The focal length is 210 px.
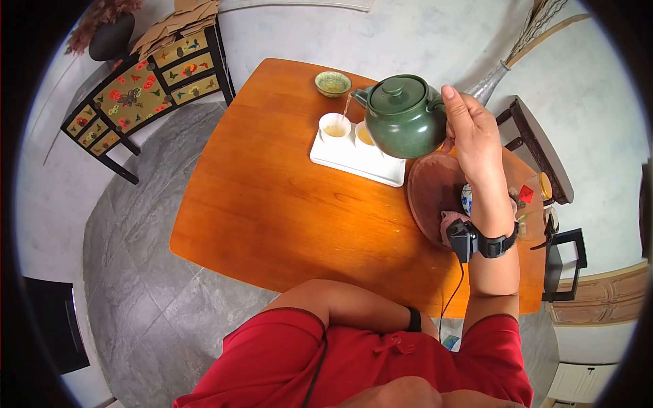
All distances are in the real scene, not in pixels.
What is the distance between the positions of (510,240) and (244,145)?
502 mm

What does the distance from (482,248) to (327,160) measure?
327 mm

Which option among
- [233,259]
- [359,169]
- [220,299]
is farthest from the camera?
[220,299]

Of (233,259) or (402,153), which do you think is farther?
(233,259)

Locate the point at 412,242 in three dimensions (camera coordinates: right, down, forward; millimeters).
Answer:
(161, 67, 424)

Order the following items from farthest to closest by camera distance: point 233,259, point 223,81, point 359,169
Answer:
point 223,81 → point 359,169 → point 233,259

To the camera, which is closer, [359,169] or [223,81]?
[359,169]

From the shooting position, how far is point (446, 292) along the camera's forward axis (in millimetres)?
410

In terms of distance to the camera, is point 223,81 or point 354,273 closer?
point 354,273

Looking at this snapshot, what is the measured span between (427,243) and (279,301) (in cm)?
32.9

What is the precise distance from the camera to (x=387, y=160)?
445 mm

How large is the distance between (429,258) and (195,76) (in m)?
1.068

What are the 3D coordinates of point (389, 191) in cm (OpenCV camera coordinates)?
(11.4, -4.1, 44.0)

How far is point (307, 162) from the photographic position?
0.419 m

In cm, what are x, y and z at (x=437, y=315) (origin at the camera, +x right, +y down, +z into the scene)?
(23.1, 23.9, 39.6)

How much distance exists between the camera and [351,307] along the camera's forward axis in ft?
0.953

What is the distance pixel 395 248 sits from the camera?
413 mm

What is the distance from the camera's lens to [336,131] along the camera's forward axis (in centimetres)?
39.3

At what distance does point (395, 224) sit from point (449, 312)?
9.87 inches

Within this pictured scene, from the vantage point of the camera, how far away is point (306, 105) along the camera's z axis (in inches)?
18.11

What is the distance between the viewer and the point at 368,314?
297 millimetres

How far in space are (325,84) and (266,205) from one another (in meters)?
0.345

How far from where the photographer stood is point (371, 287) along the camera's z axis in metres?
0.382
